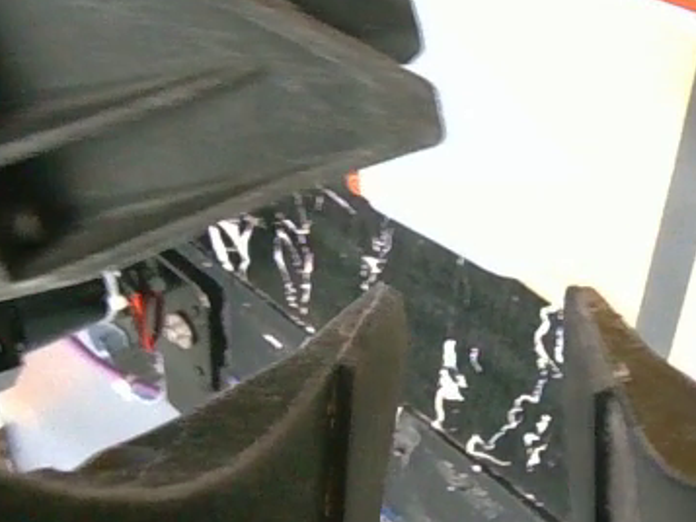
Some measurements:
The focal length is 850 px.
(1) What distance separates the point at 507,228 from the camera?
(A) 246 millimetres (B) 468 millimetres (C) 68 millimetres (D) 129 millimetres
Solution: A
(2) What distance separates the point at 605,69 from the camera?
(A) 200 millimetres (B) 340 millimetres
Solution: A
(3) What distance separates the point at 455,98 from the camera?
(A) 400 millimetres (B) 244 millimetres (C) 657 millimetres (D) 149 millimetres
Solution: B
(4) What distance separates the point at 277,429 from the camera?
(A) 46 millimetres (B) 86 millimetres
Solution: B
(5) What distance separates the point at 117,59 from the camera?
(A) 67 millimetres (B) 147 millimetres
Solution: B
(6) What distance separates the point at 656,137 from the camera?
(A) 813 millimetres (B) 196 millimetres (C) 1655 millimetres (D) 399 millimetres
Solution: B
